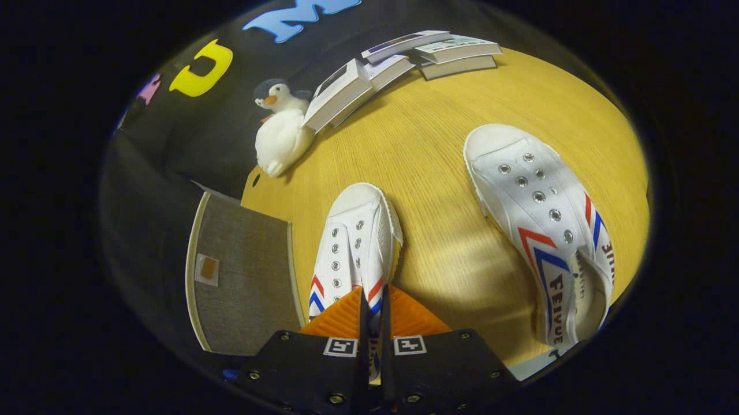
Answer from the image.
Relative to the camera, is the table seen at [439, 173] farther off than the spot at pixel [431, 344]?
Yes.
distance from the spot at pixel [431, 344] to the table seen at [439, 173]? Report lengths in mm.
184 millimeters.
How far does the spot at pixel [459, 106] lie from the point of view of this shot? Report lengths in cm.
20.3 centimeters.
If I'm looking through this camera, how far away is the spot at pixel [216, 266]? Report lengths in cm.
16.3 centimeters.
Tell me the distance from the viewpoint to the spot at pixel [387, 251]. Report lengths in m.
0.144 meters.
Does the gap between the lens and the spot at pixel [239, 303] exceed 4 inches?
Yes.
